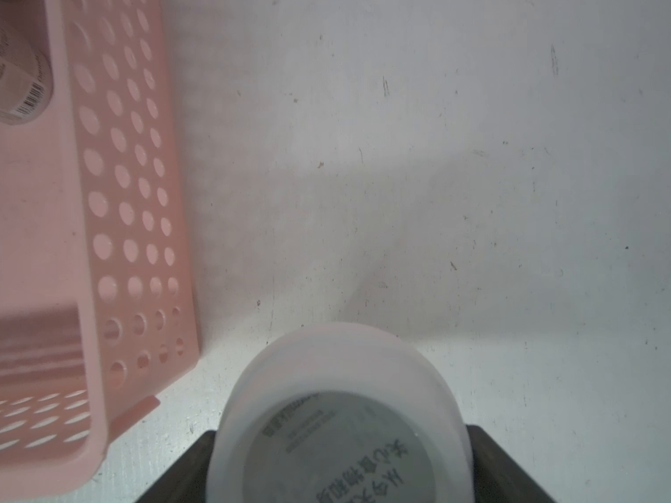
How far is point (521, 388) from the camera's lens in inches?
6.90

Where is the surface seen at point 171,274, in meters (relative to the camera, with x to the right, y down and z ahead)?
(-0.084, 0.012, 0.147)

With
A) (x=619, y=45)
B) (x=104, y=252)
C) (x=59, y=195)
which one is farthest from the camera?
(x=619, y=45)

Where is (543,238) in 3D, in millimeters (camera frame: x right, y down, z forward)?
(121, -7, 182)

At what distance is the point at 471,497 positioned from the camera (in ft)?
0.238

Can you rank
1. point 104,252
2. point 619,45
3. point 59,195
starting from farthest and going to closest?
point 619,45 > point 59,195 > point 104,252

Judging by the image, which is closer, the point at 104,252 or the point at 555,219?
the point at 104,252

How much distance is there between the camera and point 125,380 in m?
0.098

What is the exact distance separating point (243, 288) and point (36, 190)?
0.136m

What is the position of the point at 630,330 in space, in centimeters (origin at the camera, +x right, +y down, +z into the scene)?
(17.1, 4.3, 18.0)

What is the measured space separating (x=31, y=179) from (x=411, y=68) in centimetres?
23.5

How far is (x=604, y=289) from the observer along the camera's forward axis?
18.2 cm

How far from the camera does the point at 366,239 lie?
17.8 cm

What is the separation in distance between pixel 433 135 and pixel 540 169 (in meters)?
0.065

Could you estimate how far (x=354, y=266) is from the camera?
0.177 meters

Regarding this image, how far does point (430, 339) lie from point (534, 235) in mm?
84

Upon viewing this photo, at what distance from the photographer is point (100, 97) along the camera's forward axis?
0.112 m

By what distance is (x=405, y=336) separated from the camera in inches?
6.88

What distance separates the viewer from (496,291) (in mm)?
179

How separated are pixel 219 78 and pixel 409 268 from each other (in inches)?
6.16

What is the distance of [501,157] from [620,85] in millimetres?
82
